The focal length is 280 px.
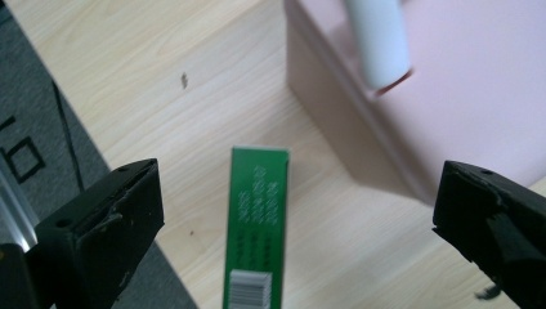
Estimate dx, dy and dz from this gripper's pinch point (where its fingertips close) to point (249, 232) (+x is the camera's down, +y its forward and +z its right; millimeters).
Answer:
(30, 20, -21)

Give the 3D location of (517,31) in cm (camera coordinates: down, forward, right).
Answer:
(-5.7, 12.9, 11.3)

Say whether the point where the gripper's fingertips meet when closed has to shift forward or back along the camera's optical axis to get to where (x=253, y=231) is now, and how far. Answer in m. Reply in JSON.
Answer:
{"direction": "forward", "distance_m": 0.020}

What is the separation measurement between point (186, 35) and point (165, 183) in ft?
0.50

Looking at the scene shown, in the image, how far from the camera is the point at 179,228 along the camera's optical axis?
10.81 inches

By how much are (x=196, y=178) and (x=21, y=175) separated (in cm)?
101.1

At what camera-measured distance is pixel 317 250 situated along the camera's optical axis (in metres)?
0.27

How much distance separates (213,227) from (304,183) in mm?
99

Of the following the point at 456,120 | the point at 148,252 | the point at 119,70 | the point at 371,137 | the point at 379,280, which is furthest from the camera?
the point at 148,252

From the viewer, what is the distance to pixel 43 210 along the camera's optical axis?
92.3 centimetres

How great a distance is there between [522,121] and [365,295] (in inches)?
8.12

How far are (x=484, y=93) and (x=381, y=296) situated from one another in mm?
214

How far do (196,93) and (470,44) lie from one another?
0.748 ft

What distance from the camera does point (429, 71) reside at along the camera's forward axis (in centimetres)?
12.6

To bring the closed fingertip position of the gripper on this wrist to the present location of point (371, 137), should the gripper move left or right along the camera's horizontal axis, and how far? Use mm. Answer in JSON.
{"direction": "right", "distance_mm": 46}

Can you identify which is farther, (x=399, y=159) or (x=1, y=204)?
(x=1, y=204)

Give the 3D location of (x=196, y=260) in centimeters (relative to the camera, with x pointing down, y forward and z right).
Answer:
(10.4, 27.2, -7.5)

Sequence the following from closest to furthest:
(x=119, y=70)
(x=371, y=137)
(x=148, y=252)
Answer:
(x=371, y=137), (x=119, y=70), (x=148, y=252)

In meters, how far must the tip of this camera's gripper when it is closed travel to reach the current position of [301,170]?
0.16

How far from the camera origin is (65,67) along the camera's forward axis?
28.9 centimetres

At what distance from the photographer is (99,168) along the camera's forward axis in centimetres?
92.0

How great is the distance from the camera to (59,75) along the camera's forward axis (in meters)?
0.29

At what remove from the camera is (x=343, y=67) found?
0.446 ft

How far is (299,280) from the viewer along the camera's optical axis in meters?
0.27

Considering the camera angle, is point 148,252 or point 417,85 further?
point 148,252

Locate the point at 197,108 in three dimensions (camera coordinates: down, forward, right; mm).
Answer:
(-46, 280, -75)

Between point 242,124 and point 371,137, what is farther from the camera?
point 242,124
